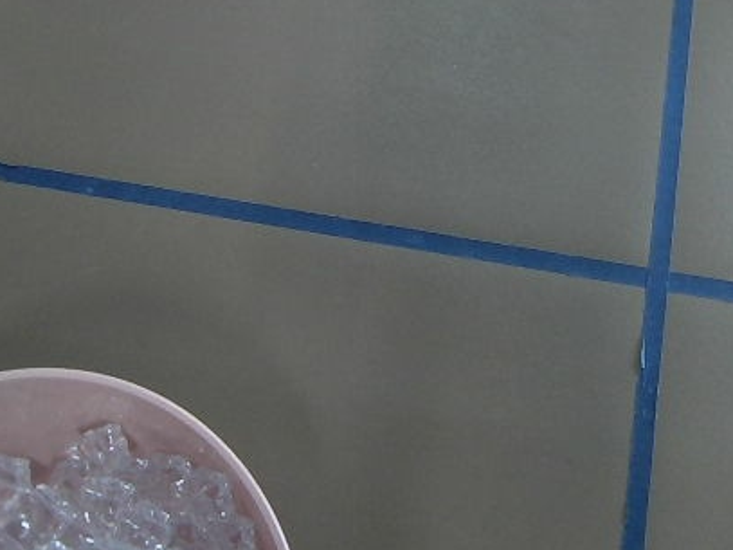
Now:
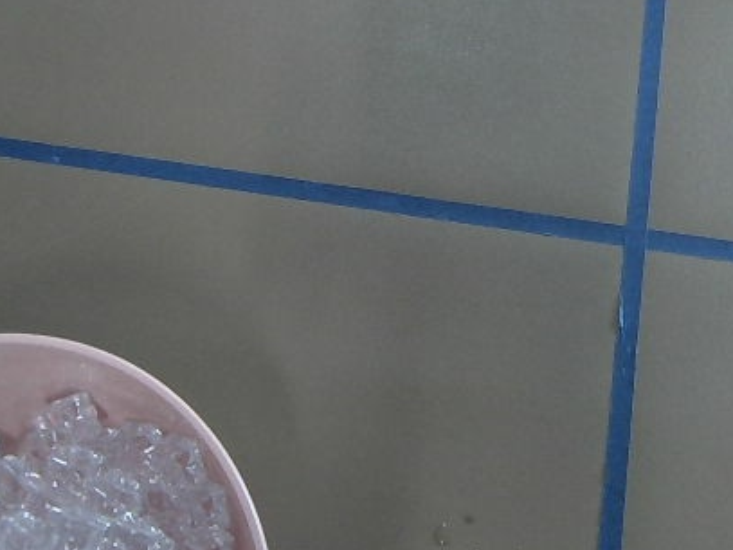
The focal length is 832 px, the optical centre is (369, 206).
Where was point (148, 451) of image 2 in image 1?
[179, 484]
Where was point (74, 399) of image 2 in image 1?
[106, 430]
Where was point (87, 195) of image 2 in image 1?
[119, 227]
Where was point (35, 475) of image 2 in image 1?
[66, 504]
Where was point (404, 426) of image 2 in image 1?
[428, 462]
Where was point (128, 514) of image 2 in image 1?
[159, 546]
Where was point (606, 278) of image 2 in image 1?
[628, 319]
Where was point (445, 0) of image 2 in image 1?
[473, 42]
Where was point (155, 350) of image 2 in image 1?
[184, 381]
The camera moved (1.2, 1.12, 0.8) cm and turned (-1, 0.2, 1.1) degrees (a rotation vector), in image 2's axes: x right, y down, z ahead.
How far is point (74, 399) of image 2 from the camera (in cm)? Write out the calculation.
Same point in image 1: (106, 430)
Lens distortion: small
Without the rotation = (106, 430) rotated by (1, -0.2, -1.1) degrees = (108, 420)
Shift in x = 108 - 74 = 34 px
Pixels from centre = 108 - 369 = -261 px
Depth = (focal length × move right - pixels from centre × move ahead) / shift = (832 × 1.2 - (-261) × 0.8) / 34 = (998.4 - (-208.8)) / 34 = 1207.2 / 34 = 35.5 cm
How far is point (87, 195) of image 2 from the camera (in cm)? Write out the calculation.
Same point in image 1: (119, 227)
Lens distortion: small
Without the rotation = (119, 227) rotated by (1, -0.2, -1.1) degrees = (116, 217)
Shift in x = 116 - 87 = 29 px
Pixels from centre = 116 - 369 = -253 px
Depth = (focal length × move right - pixels from centre × move ahead) / shift = (832 × 1.2 - (-253) × 0.8) / 29 = (998.4 - (-202.4)) / 29 = 1200.8 / 29 = 41.4 cm
